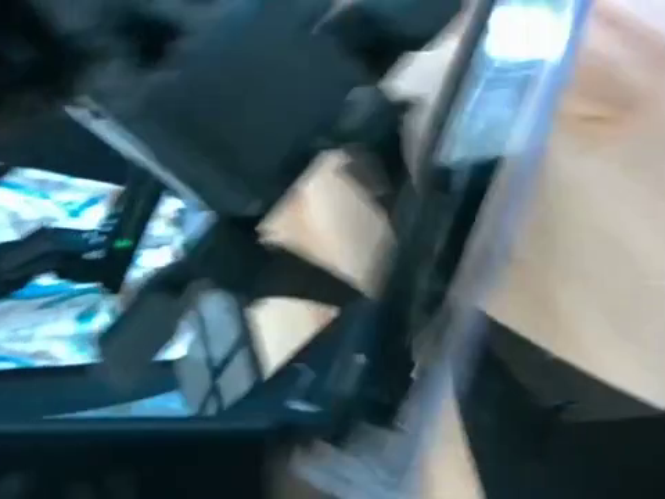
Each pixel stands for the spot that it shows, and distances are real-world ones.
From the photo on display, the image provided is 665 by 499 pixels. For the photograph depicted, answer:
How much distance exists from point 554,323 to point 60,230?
573 millimetres

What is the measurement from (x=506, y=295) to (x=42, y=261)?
0.557m

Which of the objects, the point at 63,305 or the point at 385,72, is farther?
the point at 63,305

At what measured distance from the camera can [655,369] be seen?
129 millimetres

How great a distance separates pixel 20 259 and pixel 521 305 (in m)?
0.572

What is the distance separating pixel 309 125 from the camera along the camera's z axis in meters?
0.135

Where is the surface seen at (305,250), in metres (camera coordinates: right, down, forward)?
(-0.016, 0.001, 0.289)

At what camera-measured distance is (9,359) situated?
85.99 inches

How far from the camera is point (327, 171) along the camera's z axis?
0.283 m

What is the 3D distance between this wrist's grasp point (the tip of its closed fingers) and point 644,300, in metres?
0.084

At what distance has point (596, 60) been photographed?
0.157 meters

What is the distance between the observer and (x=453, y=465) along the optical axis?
17.8cm

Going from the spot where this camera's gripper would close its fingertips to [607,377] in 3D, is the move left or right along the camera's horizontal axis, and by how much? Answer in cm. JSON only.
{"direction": "right", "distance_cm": 7.0}

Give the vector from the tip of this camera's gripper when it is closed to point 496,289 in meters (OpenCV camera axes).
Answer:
(0.046, -0.003, 0.070)

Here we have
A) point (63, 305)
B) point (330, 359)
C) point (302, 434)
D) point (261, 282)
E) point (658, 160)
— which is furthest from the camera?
point (63, 305)

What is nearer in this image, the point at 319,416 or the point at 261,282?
the point at 319,416

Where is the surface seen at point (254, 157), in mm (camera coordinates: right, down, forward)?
(-22, -27, 133)

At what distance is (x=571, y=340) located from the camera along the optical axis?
0.495 feet

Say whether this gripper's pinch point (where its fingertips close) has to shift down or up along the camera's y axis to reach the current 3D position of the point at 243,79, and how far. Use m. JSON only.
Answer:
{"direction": "up", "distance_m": 0.066}

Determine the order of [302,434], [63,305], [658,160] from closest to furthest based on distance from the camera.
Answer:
1. [302,434]
2. [658,160]
3. [63,305]

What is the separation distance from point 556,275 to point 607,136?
0.052 metres

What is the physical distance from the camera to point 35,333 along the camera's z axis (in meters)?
2.352

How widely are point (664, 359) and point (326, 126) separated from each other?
0.126 m

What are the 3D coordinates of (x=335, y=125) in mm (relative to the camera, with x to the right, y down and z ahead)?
(1, -38, 140)

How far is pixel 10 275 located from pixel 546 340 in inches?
23.19

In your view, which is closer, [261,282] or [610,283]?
[610,283]

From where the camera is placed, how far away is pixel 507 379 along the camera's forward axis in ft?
0.222
